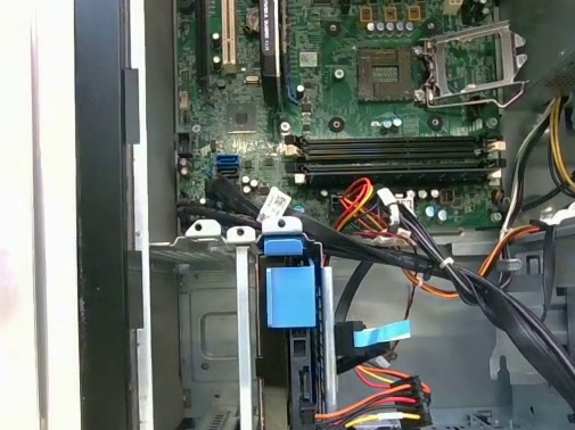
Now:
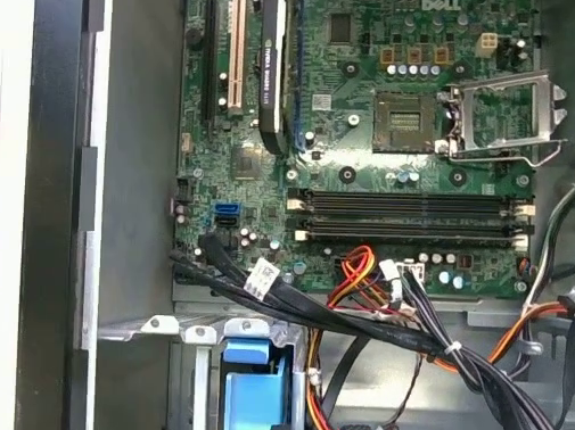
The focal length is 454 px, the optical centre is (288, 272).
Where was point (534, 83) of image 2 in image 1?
[497, 34]
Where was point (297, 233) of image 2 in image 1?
[296, 176]
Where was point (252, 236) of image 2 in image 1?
[253, 182]
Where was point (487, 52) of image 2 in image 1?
[454, 9]
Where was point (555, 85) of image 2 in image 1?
[515, 34]
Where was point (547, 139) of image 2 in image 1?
[511, 81]
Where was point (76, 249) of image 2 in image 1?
[126, 160]
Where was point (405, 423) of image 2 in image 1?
[403, 350]
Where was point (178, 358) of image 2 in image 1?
[186, 308]
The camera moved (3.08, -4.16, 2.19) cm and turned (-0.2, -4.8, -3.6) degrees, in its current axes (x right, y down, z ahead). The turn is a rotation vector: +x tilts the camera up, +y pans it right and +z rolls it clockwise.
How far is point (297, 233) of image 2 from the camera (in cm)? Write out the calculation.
Match in image 1: (296, 176)
Lens distortion: small
Without the rotation = (296, 176) rotated by (0.2, 4.8, 3.6) degrees = (340, 176)
Disparity in y = 176 − 233 = -57 px
Pixels from centre = 176 − 272 = -96 px
Depth = (focal length × move down − pixels from centre × move ahead) / disparity = (454 × (-4.16) − (-96) × 2.19) / (-57) = (-1888.64 − (-210.24)) / (-57) = -1678.4 / (-57) = 29.4 cm
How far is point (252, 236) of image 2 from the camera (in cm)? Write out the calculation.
Match in image 1: (253, 182)
Lens distortion: small
Without the rotation = (253, 182) rotated by (0.2, 4.8, 3.6) degrees = (297, 180)
Disparity in y = 180 − 236 = -56 px
Pixels from centre = 180 − 272 = -92 px
Depth = (focal length × move down − pixels from centre × move ahead) / disparity = (454 × (-4.16) − (-92) × 2.19) / (-56) = (-1888.64 − (-201.48)) / (-56) = -1687.16 / (-56) = 30.1 cm
